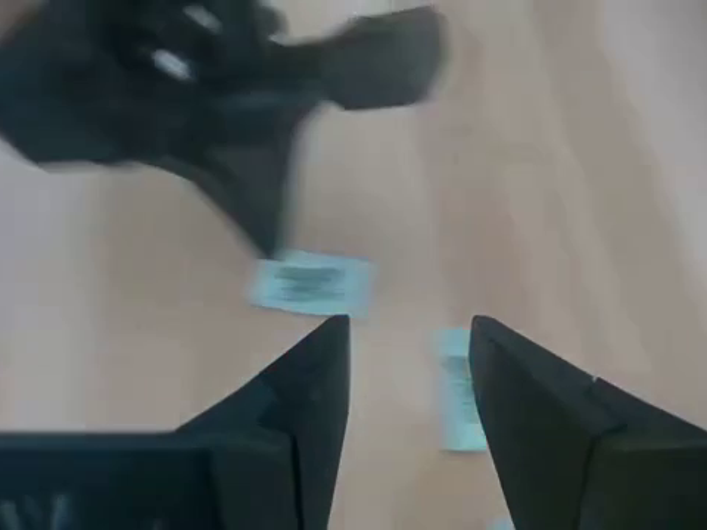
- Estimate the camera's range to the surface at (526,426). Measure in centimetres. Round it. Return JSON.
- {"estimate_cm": 8}
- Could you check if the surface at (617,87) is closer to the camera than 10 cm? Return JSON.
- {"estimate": false}
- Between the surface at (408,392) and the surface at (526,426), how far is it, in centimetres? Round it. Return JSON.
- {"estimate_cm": 17}
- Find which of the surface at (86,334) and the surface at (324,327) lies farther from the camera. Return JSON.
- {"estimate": "surface at (86,334)"}
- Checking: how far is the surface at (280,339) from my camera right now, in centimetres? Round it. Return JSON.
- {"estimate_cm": 25}
